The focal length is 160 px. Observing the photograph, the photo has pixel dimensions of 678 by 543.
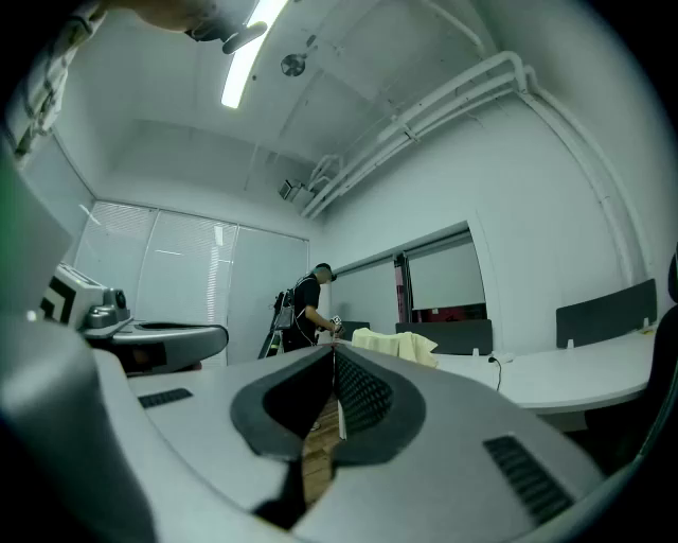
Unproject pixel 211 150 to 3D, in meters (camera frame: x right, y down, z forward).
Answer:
(-2.065, -1.905, 1.847)

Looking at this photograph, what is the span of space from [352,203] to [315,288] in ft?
4.878

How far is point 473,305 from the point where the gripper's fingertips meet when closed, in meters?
1.544

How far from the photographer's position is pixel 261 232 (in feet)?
7.418

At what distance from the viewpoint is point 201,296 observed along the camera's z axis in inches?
64.64

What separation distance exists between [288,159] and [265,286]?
2.391 metres

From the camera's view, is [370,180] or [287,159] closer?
[370,180]

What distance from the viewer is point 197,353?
0.120 m

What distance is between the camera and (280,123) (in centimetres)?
184.1

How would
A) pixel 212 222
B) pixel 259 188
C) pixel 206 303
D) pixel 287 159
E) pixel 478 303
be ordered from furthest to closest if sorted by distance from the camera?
1. pixel 287 159
2. pixel 259 188
3. pixel 212 222
4. pixel 206 303
5. pixel 478 303

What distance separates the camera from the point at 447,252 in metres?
1.332

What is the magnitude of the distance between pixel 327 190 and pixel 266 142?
1.429 metres

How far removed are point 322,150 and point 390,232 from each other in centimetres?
184.1

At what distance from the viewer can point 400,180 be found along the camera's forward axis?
1640 millimetres

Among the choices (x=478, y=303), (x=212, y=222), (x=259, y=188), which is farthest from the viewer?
(x=259, y=188)

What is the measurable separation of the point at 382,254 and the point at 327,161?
1.495m

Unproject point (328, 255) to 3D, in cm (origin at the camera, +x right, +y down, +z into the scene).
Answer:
(-15.9, -20.3, 264.6)

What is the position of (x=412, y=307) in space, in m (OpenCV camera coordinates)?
(0.761, 0.408, 1.541)

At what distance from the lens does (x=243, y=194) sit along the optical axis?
215.3 cm

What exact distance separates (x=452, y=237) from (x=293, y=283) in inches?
84.84

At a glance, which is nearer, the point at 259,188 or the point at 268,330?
the point at 268,330

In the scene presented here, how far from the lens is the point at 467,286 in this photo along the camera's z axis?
1.151m

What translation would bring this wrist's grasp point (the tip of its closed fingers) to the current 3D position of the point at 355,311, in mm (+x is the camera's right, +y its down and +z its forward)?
(236, 543, 2022)

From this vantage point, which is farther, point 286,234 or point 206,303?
point 286,234

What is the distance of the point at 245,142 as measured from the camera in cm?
218.6

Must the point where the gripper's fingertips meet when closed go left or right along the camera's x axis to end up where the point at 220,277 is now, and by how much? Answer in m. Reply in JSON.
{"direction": "left", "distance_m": 1.530}

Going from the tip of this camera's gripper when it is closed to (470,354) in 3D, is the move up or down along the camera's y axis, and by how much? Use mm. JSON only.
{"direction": "down", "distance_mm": 554}
